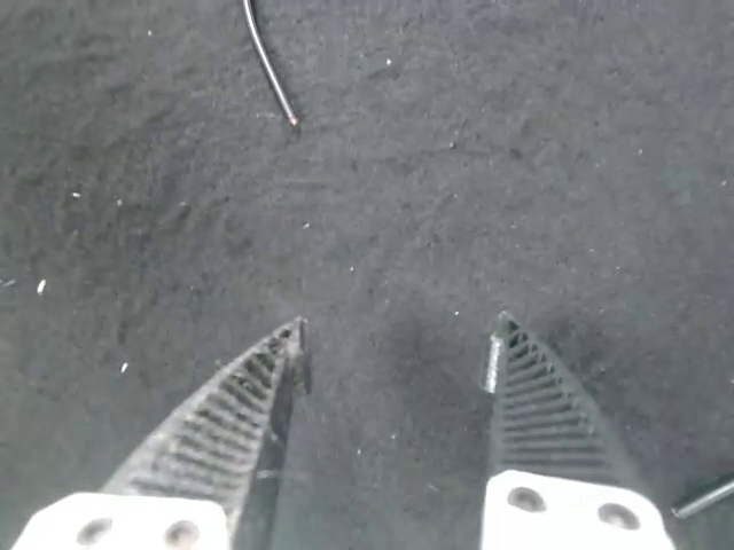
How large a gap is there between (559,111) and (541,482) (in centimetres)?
12.2

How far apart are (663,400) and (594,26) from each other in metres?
0.116

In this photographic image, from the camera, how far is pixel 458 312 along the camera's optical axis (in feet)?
0.519

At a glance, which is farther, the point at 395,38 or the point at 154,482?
the point at 395,38

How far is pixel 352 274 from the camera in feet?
0.525

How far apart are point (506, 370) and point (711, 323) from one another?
8.6cm

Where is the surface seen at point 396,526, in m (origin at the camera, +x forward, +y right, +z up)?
(0.153, 0.010, -0.076)

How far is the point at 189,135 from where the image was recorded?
16.5 centimetres

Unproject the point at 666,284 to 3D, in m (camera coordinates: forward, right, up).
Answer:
(0.157, 0.092, -0.005)

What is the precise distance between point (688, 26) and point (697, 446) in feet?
0.422

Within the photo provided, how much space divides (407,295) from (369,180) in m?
0.038

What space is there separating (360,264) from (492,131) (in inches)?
2.30

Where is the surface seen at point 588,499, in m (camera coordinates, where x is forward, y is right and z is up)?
(0.076, 0.033, -0.034)

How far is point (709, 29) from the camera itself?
6.43 inches

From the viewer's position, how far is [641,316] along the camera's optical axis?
0.156m

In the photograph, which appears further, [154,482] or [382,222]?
[382,222]

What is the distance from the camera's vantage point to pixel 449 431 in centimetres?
15.5

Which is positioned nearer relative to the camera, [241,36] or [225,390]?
[225,390]

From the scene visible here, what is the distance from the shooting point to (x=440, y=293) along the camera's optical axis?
0.159 meters

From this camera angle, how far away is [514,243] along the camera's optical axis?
159 millimetres

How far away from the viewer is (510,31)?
0.541 ft
